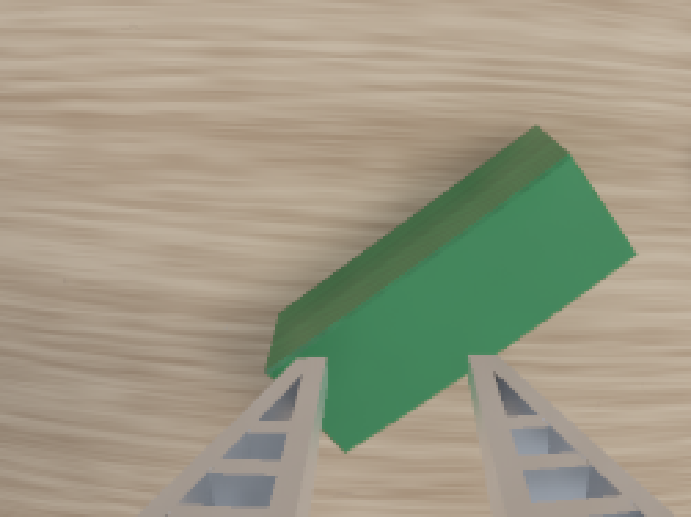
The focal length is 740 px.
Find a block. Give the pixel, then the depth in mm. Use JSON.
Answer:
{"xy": [452, 287], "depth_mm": 152}

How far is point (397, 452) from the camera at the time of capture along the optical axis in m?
0.206

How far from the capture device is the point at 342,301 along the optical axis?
0.164m

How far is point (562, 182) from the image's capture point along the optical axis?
0.471 feet

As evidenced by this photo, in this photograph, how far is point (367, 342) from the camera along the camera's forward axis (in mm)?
157

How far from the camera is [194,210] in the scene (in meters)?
0.182

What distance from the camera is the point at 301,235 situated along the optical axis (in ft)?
0.602

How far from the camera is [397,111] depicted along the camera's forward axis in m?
0.172

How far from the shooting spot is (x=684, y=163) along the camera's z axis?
0.571ft
